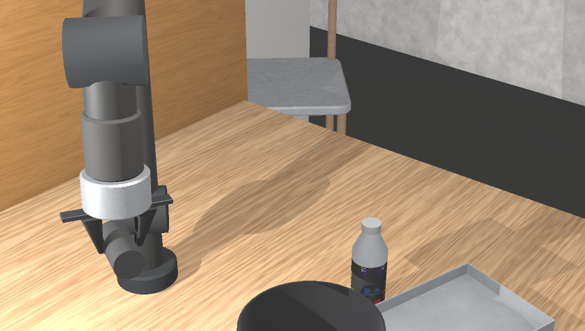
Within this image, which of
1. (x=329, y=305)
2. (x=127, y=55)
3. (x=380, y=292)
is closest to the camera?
(x=127, y=55)

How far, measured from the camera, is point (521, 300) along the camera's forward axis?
4.184 feet

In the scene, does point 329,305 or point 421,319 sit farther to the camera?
point 421,319

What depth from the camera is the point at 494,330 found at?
1.240m

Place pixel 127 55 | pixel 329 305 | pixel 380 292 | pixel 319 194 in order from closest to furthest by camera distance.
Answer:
pixel 127 55 → pixel 329 305 → pixel 380 292 → pixel 319 194

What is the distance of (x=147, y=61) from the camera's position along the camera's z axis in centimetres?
92.1

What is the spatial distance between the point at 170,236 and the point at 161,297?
0.182 m

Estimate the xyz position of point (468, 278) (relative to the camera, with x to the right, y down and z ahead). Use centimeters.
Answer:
(29.8, 19.1, 135.9)

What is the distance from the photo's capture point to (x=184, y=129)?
1.869 m

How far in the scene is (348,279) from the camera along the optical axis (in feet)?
4.462

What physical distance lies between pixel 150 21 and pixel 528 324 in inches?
38.41

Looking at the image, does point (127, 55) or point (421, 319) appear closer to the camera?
point (127, 55)

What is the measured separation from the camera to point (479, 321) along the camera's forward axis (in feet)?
4.130

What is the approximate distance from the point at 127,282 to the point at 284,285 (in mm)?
304

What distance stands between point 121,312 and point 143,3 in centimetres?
48.7

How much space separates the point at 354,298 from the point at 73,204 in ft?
2.233

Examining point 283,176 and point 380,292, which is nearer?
point 380,292

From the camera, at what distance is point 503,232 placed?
1.490 metres

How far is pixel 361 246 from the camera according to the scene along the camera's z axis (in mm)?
1226

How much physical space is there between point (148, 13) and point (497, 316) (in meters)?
0.938

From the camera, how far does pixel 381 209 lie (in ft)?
5.118

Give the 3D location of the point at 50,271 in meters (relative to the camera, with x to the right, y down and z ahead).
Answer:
(-0.417, 0.182, 1.380)

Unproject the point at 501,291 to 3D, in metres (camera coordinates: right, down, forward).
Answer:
(0.340, 0.205, 1.310)
